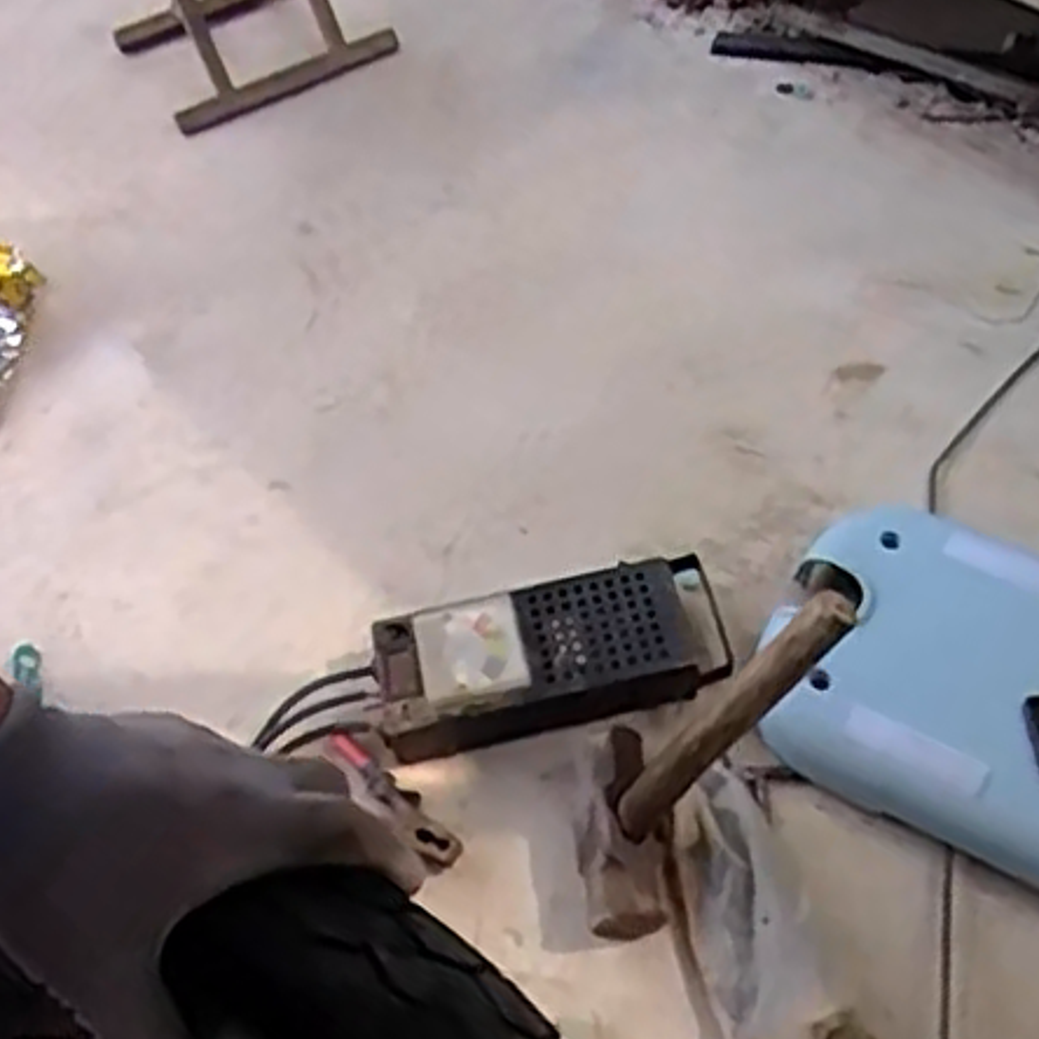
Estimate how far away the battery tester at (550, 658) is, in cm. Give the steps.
Edge pixels: (374, 717), (727, 633)
Actual size ~ 29.2 cm
Size in the image = sqrt((727 - 374)**2 + (717 - 633)**2) = 363 px
Focal length ~ 1310 px
Depth = focal length * actual size / size in the image = 1310 * 29.2 / 363 = 105.4 cm
